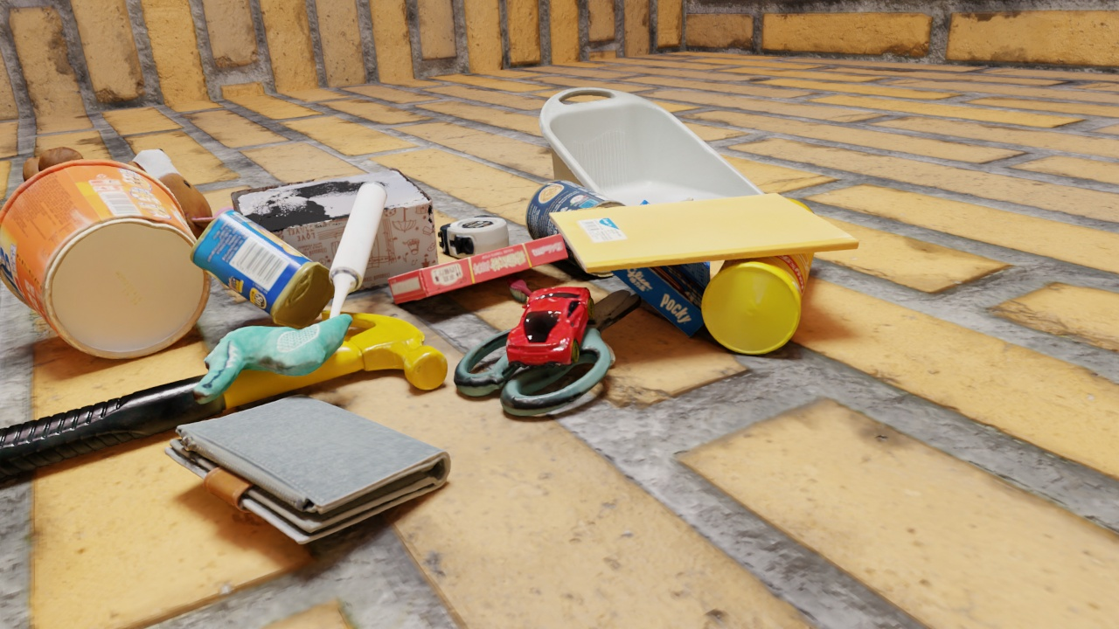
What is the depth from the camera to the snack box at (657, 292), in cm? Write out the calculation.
Opposite edges: (612, 273), (709, 273)
True size across the view ≈ 8.3 cm
Apparent size = 709 - 612 = 97 px
Focal length ≈ 800 px
Depth = focal length · true size / apparent size = 800 · 8.3 / 97 = 68.5 cm
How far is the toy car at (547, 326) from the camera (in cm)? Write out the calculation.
Opposite edges: (509, 331), (585, 331)
True size across the view ≈ 5.4 cm
Apparent size = 585 - 509 = 76 px
Depth = focal length · true size / apparent size = 800 · 5.4 / 76 = 56.8 cm
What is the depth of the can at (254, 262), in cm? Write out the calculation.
Opposite edges: (205, 229), (322, 310)
True size across the view ≈ 11.5 cm
Apparent size = √((322 - 205)² + (310 - 229)²) = 142 px
Depth = focal length · true size / apparent size = 800 · 11.5 / 142 = 64.8 cm
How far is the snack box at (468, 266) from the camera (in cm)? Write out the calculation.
Opposite edges: (391, 292), (564, 244)
True size across the view ≈ 16.6 cm
Apparent size = √((564 - 391)² + (292 - 244)²) = 180 px
Depth = focal length · true size / apparent size = 800 · 16.6 / 180 = 73.8 cm
